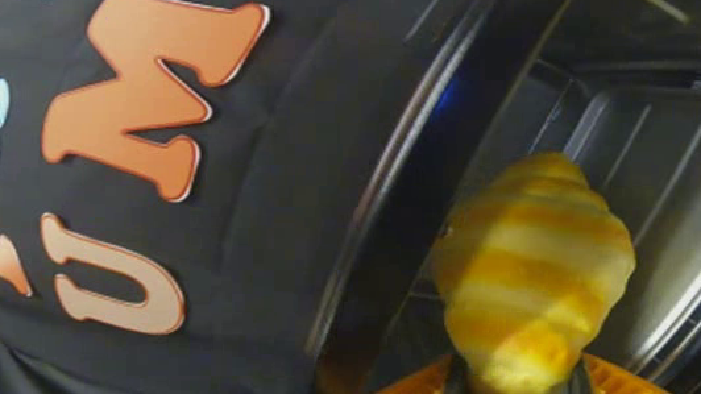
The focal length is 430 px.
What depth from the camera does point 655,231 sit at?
16.2 cm

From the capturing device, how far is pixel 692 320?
13.5cm

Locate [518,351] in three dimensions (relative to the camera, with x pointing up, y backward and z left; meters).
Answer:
(-0.052, -0.111, -0.046)

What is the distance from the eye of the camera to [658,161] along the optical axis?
0.177 metres

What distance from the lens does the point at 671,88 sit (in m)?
0.183

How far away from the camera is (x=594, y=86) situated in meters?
0.266

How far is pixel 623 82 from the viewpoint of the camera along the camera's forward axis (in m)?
0.230

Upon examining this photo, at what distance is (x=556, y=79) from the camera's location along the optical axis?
0.965ft

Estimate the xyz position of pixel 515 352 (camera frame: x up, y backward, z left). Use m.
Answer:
(-0.053, -0.112, -0.045)

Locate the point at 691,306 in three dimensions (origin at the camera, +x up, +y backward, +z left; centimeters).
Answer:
(-5.5, -13.5, -14.0)

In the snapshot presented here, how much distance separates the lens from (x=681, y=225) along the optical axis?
14.6 centimetres

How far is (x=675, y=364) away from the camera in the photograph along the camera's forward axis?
140 mm
